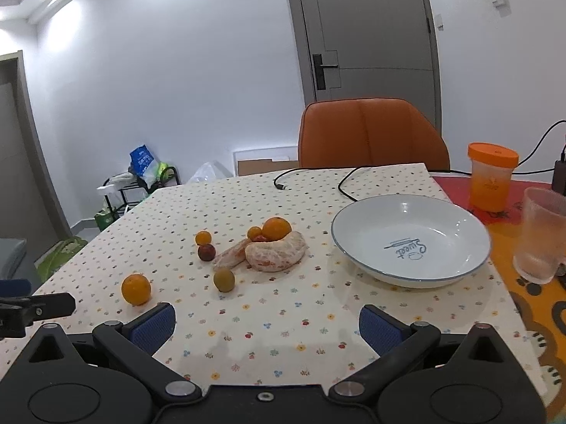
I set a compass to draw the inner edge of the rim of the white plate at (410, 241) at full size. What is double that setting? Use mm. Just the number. 194
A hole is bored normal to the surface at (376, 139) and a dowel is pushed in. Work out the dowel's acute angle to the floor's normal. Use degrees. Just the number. 73
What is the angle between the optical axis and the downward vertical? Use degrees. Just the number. 65
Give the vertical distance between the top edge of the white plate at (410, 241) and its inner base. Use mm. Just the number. 33
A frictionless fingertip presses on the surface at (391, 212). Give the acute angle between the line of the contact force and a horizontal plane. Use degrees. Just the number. 50
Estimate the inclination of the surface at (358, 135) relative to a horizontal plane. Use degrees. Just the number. 71
